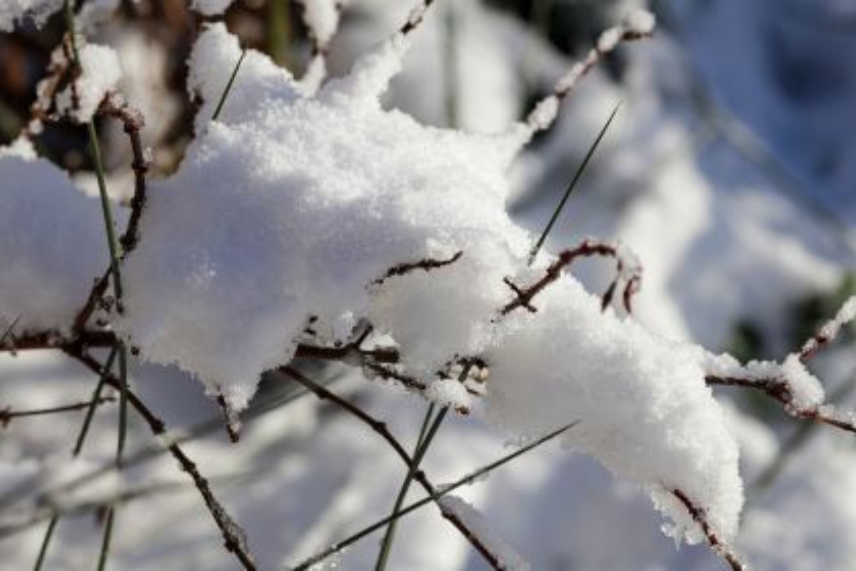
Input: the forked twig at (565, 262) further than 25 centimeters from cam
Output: yep
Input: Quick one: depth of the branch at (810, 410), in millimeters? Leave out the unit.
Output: 477
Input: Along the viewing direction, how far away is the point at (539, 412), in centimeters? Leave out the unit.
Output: 50.2
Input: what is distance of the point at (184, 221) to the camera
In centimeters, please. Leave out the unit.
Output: 50.9
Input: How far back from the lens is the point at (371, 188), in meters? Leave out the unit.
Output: 0.524
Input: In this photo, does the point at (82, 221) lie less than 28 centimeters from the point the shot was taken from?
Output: nope
